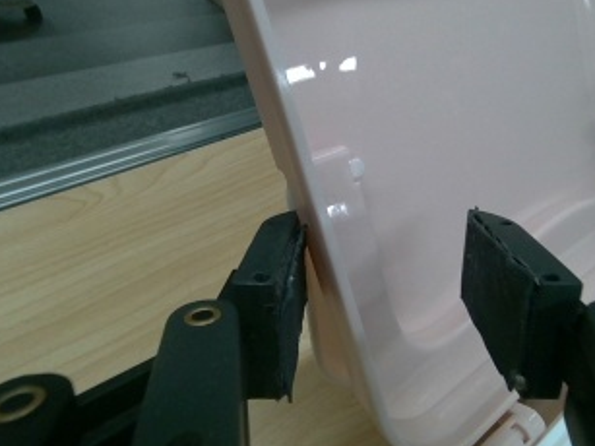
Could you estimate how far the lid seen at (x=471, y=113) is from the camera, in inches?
Around 7 in
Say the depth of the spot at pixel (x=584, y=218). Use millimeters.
Around 189 mm
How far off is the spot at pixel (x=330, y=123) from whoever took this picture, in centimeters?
Around 13 cm
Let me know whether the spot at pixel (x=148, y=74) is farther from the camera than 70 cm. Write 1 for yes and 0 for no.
1
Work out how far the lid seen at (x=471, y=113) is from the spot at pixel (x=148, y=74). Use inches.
Around 58 in
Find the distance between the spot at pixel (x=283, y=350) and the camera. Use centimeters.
Around 8 cm
